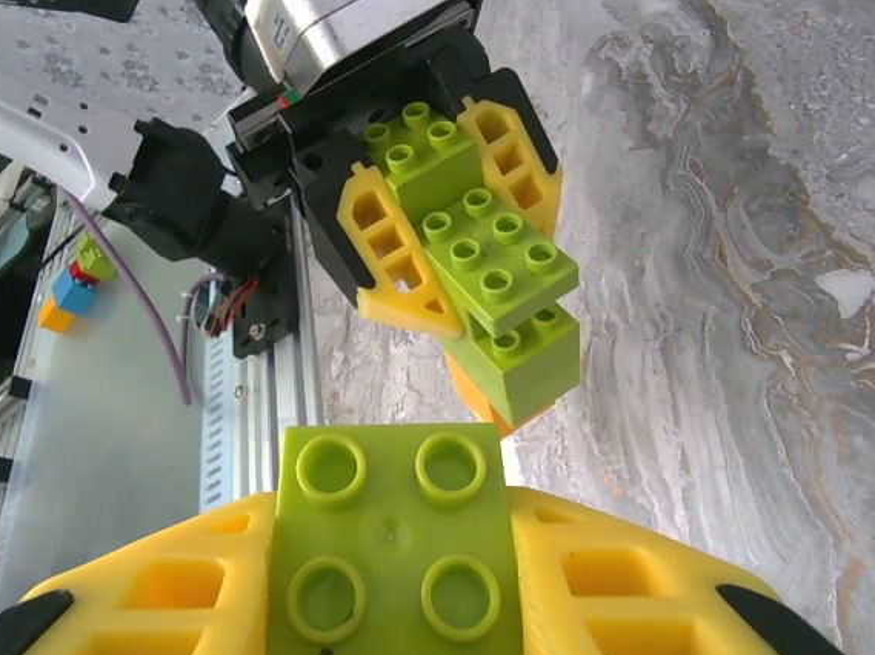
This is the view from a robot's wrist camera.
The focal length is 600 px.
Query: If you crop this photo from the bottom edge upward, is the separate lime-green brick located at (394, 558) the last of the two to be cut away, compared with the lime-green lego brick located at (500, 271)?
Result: no
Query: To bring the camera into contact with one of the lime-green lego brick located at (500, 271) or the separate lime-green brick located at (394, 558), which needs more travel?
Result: the lime-green lego brick
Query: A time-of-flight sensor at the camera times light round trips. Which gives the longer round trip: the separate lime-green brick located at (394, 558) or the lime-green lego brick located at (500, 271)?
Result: the lime-green lego brick
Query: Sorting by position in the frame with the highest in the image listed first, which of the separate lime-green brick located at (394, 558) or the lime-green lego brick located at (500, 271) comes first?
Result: the lime-green lego brick
